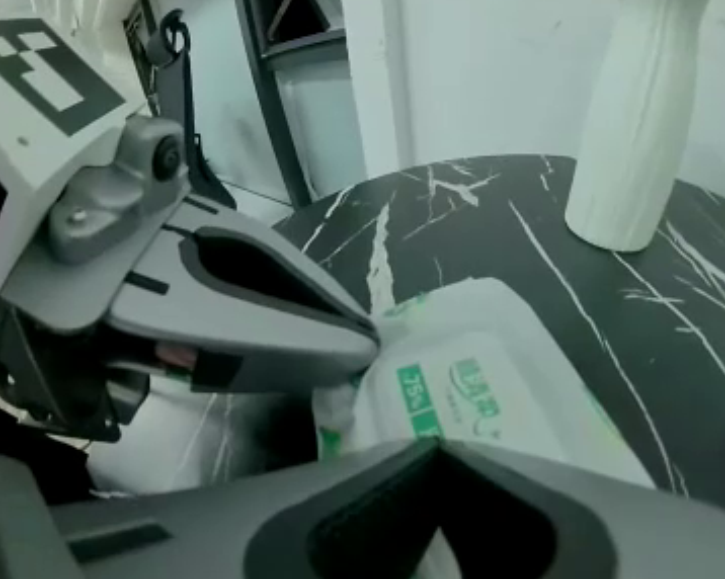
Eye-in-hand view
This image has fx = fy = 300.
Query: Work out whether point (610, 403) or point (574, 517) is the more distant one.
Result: Point (610, 403).
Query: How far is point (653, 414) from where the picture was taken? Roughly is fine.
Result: About 12 cm.
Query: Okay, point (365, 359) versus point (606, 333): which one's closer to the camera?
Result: Point (365, 359).
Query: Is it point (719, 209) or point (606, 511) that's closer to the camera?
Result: Point (606, 511).
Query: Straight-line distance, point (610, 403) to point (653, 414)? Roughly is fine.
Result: About 3 cm.
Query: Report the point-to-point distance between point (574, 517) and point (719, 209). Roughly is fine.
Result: About 47 cm.
